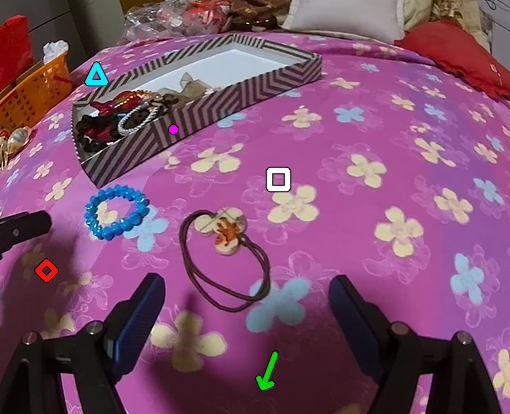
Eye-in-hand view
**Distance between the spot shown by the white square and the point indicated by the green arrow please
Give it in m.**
0.150 m.

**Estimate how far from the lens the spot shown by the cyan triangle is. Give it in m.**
0.516 m.

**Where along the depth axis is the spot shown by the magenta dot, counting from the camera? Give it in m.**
0.228 m.

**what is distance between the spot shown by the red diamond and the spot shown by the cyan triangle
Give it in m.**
0.621 m.

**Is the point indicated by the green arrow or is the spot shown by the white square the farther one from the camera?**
The spot shown by the white square.

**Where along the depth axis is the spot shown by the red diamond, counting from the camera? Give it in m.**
0.158 m.

